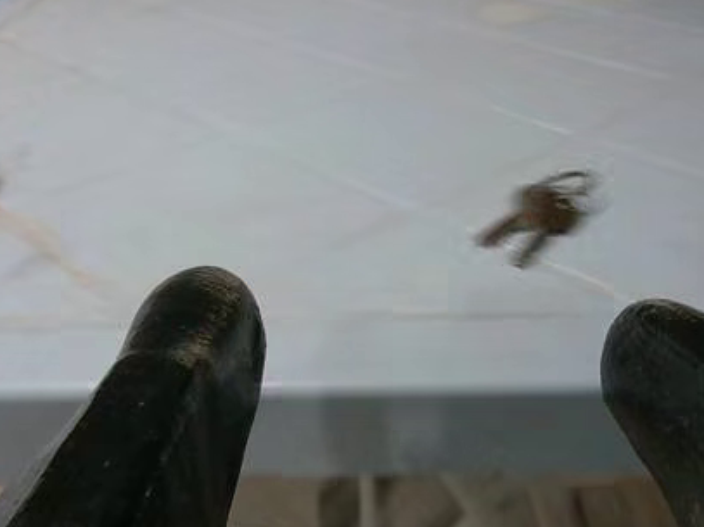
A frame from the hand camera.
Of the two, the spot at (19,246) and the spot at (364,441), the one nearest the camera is the spot at (364,441).
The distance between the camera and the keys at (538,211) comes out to 30 cm.
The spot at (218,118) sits 38 cm from the camera.
